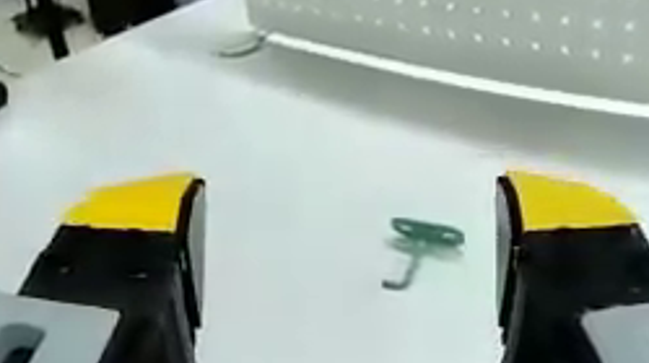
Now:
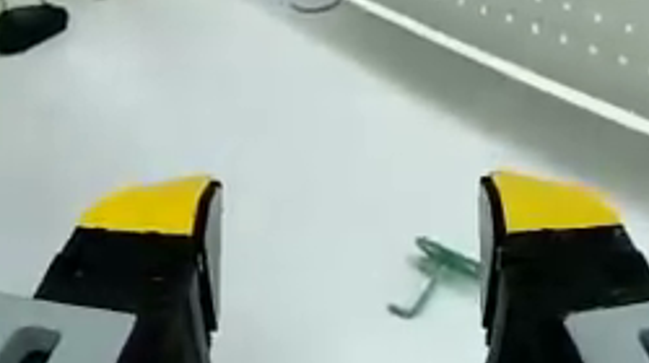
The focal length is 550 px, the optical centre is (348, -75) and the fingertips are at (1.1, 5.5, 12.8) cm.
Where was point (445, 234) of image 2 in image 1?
[412, 216]
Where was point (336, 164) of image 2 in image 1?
[297, 179]
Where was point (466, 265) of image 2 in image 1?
[443, 235]
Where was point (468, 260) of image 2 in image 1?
[445, 230]
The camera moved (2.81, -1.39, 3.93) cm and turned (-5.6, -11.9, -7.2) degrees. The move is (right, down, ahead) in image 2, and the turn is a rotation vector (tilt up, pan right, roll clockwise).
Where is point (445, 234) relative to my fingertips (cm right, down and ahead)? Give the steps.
Match in image 1: (412, 216)
Lens distortion: too large to triangulate
Estimated depth ≈ 27.1 cm
Right of the camera ≈ 5.4 cm
Down from the camera ≈ 17.5 cm
Offset = (right, down, depth) - fingertips = (5.4, 17.5, 27.1) - (1.1, 5.5, 12.8) = (4.3, 12.0, 14.3) cm
Would the fingertips close on that exact spot? no
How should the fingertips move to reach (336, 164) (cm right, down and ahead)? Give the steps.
Match in image 1: (297, 179)
Lens distortion: too large to triangulate
Estimated depth ≈ 33.9 cm
Right of the camera ≈ -0.8 cm
Down from the camera ≈ 15.8 cm
Offset = (right, down, depth) - fingertips = (-0.8, 15.8, 33.9) - (1.1, 5.5, 12.8) = (-1.9, 10.3, 21.1) cm
Would the fingertips close on that exact spot? no
